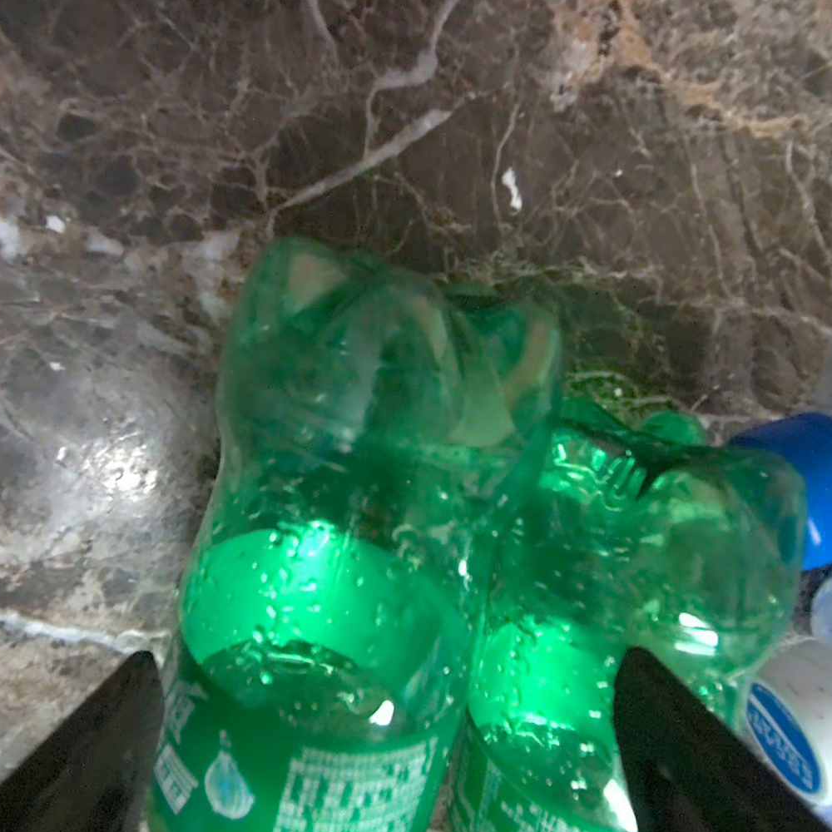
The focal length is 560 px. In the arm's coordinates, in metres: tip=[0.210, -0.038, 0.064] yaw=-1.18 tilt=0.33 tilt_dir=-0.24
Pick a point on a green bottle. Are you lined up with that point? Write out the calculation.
Green bottle: pixel (346, 735)
Going straight down, the gripper lands at: (386, 679)
Offset right in the picture ≈ -0.008 m
Offset up in the picture ≈ -0.004 m
Picture right, in the arm's axes = (cos(yaw), sin(yaw)) = (cos(-1.18), sin(-1.18)) = (0.381, -0.925)
Picture up, in the arm's axes = (-sin(yaw), cos(yaw)) = (0.925, 0.381)
Move = offset right × picture right + offset up × picture up = -0.008 × (0.381, -0.925) + (-0.004) × (0.925, 0.381) = (-0.007, 0.006) m
Goal = tip + move = (0.210, -0.038) + (-0.007, 0.006) = (0.203, -0.032) m
Length of the move = √((-0.007)² + 0.006²) = 0.009 m
Lined up (within 0.02 m)? 0.009 < 0.02, so yes
